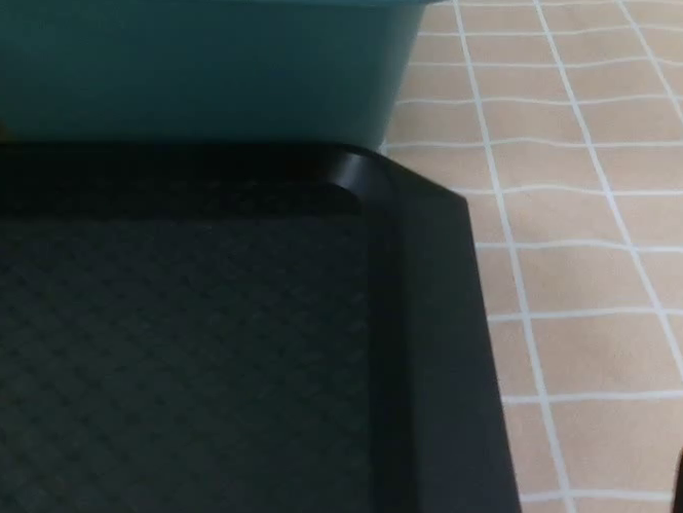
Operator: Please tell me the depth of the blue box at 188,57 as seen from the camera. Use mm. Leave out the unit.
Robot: 364
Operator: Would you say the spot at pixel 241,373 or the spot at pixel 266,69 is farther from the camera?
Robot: spot at pixel 266,69
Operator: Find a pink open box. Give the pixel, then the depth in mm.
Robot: Not found.
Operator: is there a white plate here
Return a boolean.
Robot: False
